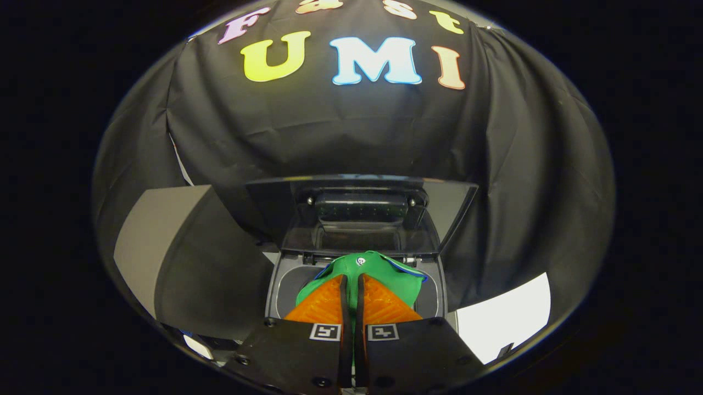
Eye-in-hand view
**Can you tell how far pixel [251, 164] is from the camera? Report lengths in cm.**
Roughly 74cm.

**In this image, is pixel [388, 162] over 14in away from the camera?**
yep

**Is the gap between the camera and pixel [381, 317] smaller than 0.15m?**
yep

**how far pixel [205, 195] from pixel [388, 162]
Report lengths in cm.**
About 73cm, straight-line.

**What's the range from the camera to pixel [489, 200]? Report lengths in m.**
0.63m or so.

